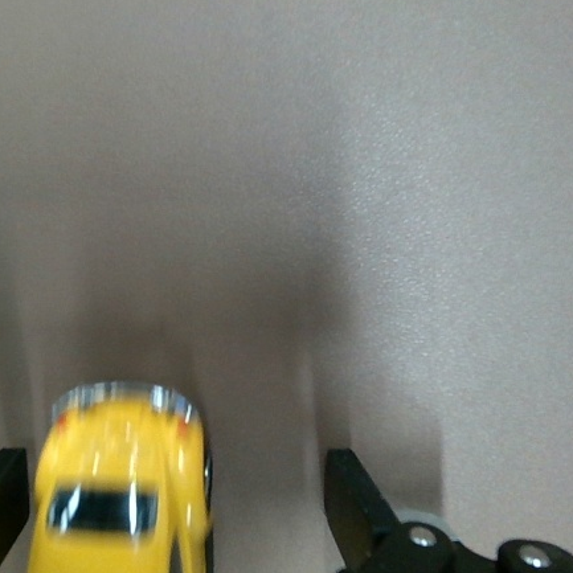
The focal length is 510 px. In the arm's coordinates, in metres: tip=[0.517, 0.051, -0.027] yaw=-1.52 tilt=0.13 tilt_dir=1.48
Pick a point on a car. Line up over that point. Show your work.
Car: at (123, 477)
Spot straight below the gripper: (179, 457)
Offset right in the image ≈ -0.004 m
Offset up in the image ≈ 0.016 m (as if seen from straight overhead; perspective puts the point's pixel below the landing spot)
Image right, in the arm's axes = (cos(yaw), sin(yaw)) = (cos(-1.52), sin(-1.52)) = (0.051, -0.999)
Image up, in the arm's axes = (-sin(yaw), cos(yaw)) = (0.999, 0.051)
Move = offset right * image right + offset up * image up = -0.004 * (0.051, -0.999) + 0.016 * (0.999, 0.051) = (0.016, 0.005) m
Target = tip + move = (0.517, 0.051) + (0.016, 0.005) = (0.533, 0.056) m
Distance to move = sqrt(0.016^2 + 0.005^2) = 0.017 m
Lined up to begin with (within 0.02 m)? 0.017 < 0.02, so yes
